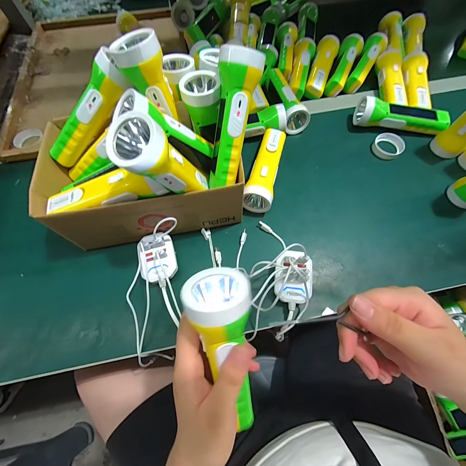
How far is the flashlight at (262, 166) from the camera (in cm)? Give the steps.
Edge pixels: (272, 129), (254, 213)
True span ~ 15.4 cm
Apparent span = sqrt((272 - 254)**2 + (213 - 129)**2) = 86 px
Focal length ~ 230 px
Distance = focal length * true span / apparent span = 230 * 15.4 / 86 = 41.2 cm
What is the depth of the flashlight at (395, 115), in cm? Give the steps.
Edge pixels: (354, 110), (450, 121)
True span ~ 18.8 cm
Apparent span = sqrt((450 - 354)**2 + (121 - 110)**2) = 97 px
Distance = focal length * true span / apparent span = 230 * 18.8 / 97 = 44.6 cm
